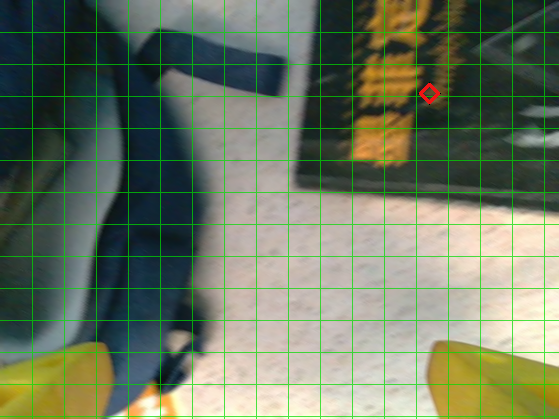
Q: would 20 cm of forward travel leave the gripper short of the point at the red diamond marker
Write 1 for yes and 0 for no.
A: 0
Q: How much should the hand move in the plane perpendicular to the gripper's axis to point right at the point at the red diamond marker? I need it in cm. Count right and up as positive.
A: 7.9, 5.3
